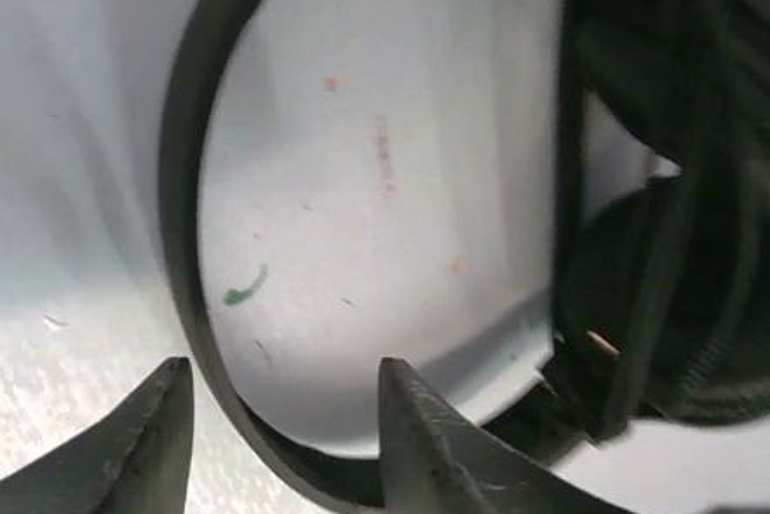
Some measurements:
If the camera-carrying gripper advances 3.1 cm, do the fingertips stop short of the point even with the large black ear cup near <725, 391>?

no

Which way do you shift the gripper sideways to widen the gap between it and the large black ear cup near <725, 391>?

left

The large black ear cup near <725, 391> remains still. In the picture, must the black headphones near <701, 304> travel down or up to get to it?

down

Which side of the frame must the black headphones near <701, 304> be shifted toward so it is in line with the gripper?

left

